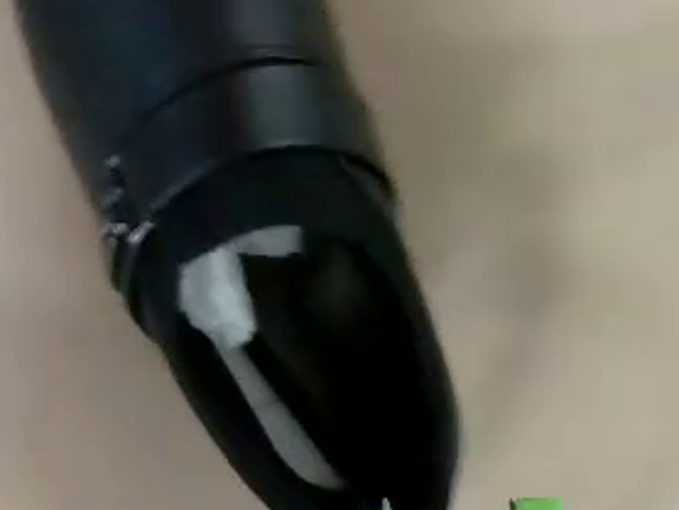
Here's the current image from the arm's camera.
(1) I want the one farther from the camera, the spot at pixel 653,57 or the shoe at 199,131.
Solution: The spot at pixel 653,57
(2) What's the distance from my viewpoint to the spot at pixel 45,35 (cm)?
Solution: About 23.3 cm
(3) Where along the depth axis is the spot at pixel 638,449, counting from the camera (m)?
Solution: About 0.342 m
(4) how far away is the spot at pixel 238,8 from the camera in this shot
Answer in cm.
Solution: About 20.8 cm
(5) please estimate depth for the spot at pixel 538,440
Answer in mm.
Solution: About 335 mm
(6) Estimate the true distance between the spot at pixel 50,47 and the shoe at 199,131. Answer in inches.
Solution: About 2.6 in
